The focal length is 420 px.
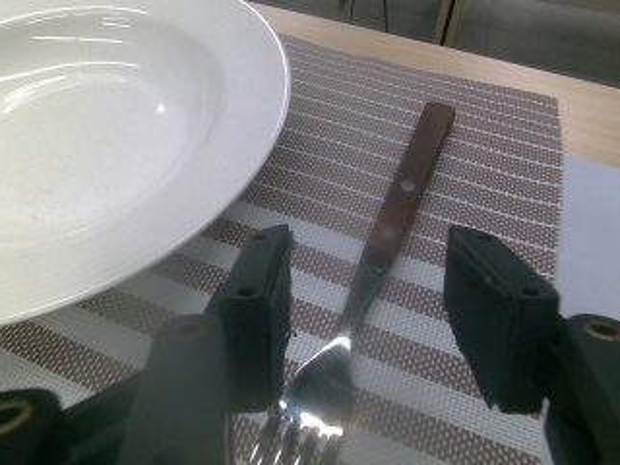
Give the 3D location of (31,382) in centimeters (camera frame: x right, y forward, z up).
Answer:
(-9.2, 14.4, -5.0)

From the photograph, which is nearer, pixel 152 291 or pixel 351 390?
pixel 351 390

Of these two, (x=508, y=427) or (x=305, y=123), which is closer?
(x=508, y=427)

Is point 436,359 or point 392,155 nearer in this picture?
point 436,359

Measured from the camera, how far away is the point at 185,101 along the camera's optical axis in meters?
0.205

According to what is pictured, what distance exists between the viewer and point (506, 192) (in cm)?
18.6

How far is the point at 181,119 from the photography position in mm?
201

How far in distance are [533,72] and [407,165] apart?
0.484ft

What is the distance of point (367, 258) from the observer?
0.164 m

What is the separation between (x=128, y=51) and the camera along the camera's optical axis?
224 millimetres

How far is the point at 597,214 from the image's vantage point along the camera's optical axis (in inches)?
7.01

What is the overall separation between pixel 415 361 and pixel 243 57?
0.150m

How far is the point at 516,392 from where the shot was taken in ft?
0.245

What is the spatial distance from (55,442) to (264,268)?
40 millimetres

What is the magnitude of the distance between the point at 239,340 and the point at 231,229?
0.109 metres

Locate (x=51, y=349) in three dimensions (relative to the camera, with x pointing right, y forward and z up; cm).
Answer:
(-9.0, 15.0, -4.1)

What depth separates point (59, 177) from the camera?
0.188 m

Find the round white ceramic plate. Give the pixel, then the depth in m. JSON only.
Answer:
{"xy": [66, 146], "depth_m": 0.199}
